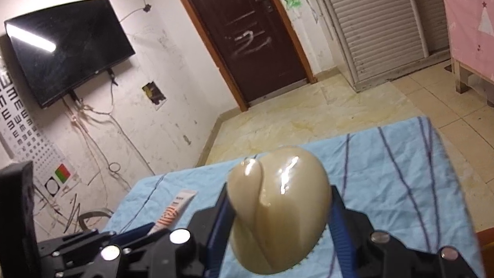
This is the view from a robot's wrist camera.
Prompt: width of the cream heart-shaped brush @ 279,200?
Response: 4.1 cm

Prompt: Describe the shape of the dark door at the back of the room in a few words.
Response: A flat, upright rectangle

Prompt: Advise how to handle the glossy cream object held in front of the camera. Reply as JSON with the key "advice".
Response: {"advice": "Keep a steady, moderate grip on both sides, since its smooth, glossy surface could slip, and lower it gently before letting go."}

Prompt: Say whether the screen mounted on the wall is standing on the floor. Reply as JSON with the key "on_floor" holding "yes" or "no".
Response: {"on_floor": "no"}

